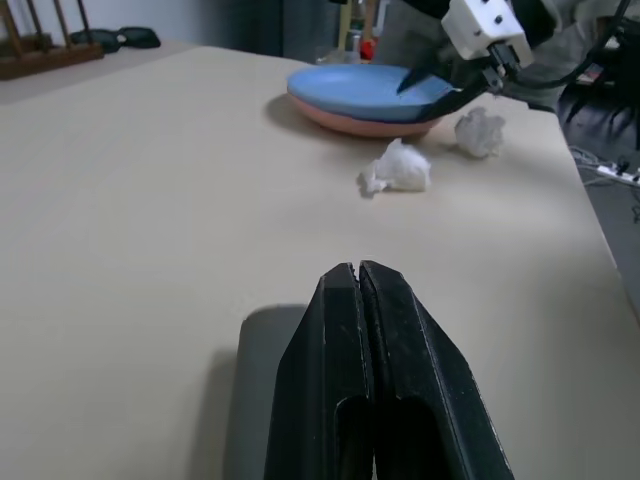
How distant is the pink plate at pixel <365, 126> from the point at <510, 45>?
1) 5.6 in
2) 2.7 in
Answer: 1
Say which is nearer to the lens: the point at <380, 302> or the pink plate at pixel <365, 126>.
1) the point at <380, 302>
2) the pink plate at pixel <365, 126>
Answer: 1
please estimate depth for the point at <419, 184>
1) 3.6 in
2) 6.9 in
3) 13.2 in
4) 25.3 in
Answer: 3
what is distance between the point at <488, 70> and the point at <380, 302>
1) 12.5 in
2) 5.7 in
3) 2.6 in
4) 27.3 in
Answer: 1
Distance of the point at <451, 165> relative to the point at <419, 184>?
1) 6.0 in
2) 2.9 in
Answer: 2
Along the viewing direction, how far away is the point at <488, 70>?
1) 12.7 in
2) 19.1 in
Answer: 1
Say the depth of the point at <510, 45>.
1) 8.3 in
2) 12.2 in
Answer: 2
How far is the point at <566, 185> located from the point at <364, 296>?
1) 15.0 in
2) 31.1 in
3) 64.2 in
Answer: 1
